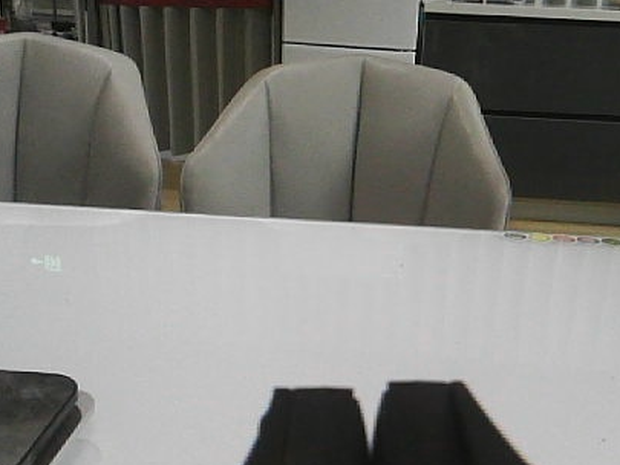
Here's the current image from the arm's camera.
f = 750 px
**Question:** Determine the distance from the point at x=80, y=188 to the point at x=478, y=323. (in cm) No need to be exact. Return JSON.
**Answer:** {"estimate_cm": 75}

**Question:** Does the point at x=231, y=309 appear closer to the camera than the point at x=447, y=185 in this picture? Return JSON.
**Answer:** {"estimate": true}

**Question:** Work out which of the point at x=366, y=276 and the point at x=478, y=323 is closer to the camera. Return JSON.
**Answer:** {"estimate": "point at x=478, y=323"}

